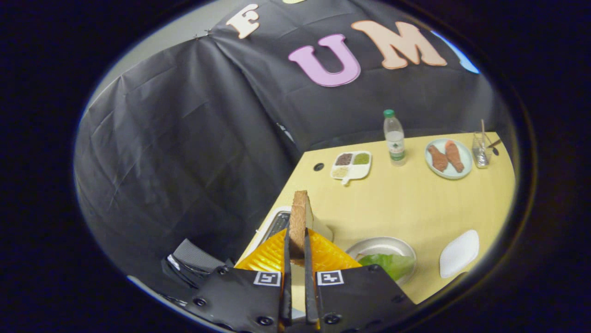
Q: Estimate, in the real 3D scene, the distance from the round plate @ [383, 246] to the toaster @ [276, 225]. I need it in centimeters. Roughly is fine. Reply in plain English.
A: Around 28 cm.
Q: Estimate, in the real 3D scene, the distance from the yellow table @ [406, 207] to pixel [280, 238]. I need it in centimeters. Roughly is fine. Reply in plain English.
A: Around 40 cm.
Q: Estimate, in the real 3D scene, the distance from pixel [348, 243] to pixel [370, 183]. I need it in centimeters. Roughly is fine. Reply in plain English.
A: Around 25 cm.
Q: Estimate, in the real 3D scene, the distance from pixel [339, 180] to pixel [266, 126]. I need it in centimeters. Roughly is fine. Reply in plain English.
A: Around 60 cm.
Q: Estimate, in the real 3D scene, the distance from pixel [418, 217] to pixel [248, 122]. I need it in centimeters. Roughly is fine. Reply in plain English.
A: Around 95 cm.
